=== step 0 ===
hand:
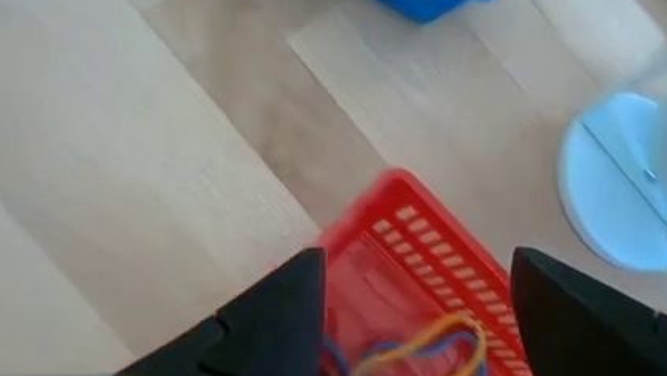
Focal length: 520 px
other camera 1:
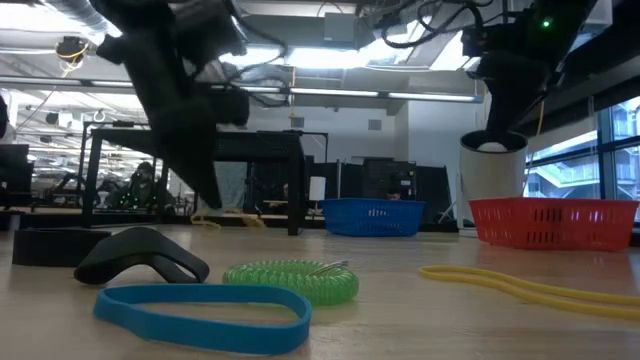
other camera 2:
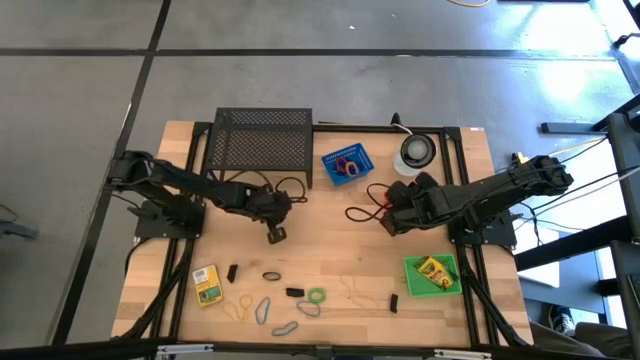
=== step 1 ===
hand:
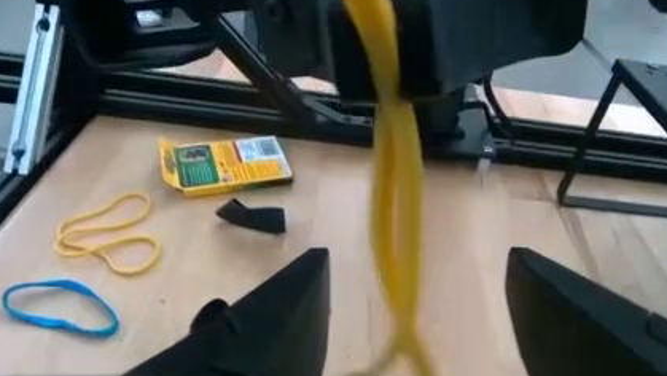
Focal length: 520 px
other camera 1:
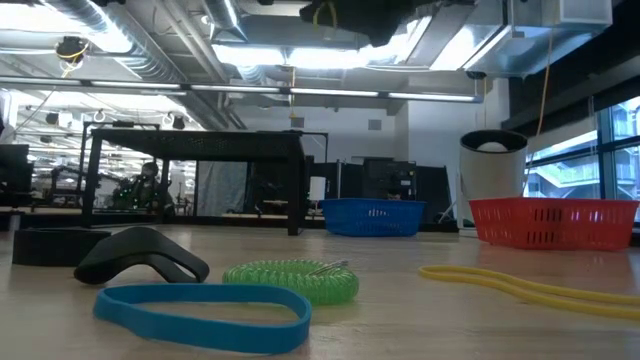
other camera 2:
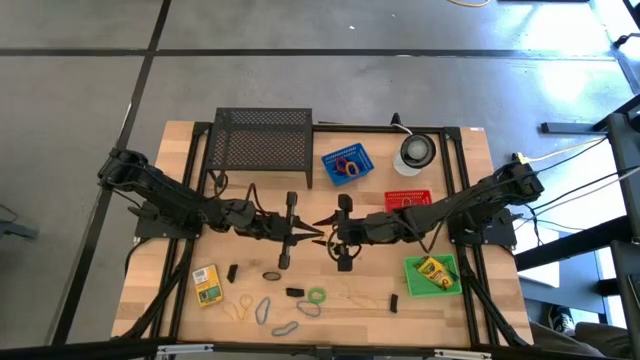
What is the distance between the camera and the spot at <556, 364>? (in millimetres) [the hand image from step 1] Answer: 83 mm
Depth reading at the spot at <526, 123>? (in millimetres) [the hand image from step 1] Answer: 582 mm
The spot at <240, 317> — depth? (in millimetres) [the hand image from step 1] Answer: 74 mm
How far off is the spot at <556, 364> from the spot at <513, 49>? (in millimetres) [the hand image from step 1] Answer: 62 mm
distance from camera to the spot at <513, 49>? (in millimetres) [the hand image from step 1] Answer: 104 mm
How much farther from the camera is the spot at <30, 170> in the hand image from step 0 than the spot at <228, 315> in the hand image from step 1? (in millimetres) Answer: 148 mm
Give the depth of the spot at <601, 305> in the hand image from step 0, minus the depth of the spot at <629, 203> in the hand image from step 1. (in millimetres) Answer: -436 mm
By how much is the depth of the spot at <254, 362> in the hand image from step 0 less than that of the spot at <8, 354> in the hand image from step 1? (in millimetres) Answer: 266 mm
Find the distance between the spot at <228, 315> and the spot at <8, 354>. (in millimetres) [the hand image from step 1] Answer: 323 mm
